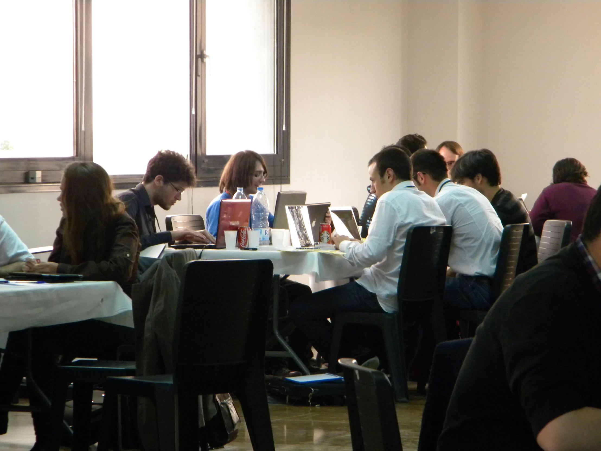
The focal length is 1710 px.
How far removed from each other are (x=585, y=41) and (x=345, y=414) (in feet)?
30.7

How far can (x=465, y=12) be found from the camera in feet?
53.6

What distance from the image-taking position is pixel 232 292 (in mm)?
4922

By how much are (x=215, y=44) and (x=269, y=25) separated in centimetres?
103

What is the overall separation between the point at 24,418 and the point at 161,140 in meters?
3.76

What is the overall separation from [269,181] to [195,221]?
2.79 metres

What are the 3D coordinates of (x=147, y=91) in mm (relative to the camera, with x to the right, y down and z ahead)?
(-967, -847, 10766)

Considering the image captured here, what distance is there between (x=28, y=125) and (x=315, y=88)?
15.6 feet

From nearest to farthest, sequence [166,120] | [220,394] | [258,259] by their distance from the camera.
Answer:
[258,259], [220,394], [166,120]

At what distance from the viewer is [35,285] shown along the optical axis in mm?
5555

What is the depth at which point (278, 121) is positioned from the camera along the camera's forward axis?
42.5 ft

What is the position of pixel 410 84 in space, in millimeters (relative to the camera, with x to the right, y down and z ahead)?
(1047, -1340, 16219)

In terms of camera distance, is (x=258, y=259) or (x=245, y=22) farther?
(x=245, y=22)

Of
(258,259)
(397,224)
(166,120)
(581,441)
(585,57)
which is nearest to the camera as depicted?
(581,441)

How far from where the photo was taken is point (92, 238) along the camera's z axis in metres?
6.29

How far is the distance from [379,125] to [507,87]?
2.21 meters

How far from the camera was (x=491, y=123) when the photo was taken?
17.2 m

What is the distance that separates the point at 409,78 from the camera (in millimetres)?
16219

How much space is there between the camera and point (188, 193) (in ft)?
37.1

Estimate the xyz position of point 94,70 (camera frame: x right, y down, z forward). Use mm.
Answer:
(-1193, -900, 9906)

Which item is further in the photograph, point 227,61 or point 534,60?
point 534,60

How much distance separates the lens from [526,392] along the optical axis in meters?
2.30

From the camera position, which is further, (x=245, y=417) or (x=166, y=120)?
(x=166, y=120)
